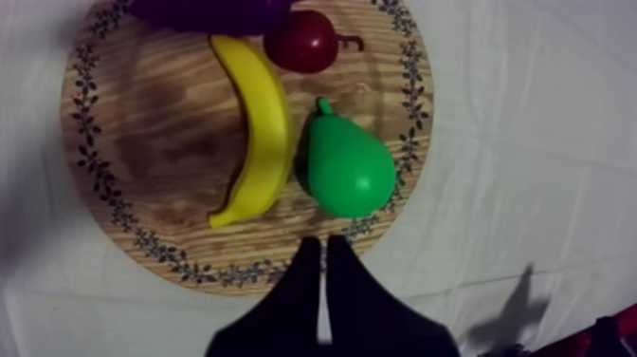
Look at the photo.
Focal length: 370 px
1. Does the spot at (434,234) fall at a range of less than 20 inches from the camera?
Yes
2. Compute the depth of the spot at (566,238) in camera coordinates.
18.2 inches
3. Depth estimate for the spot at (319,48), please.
10.0 inches
